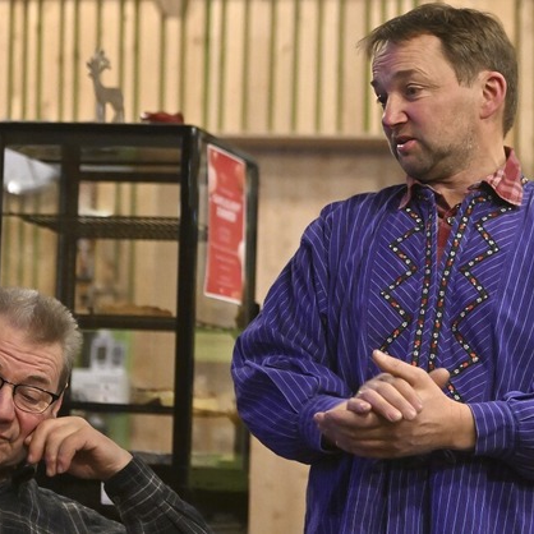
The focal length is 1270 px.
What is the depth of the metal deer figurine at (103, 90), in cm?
452.0
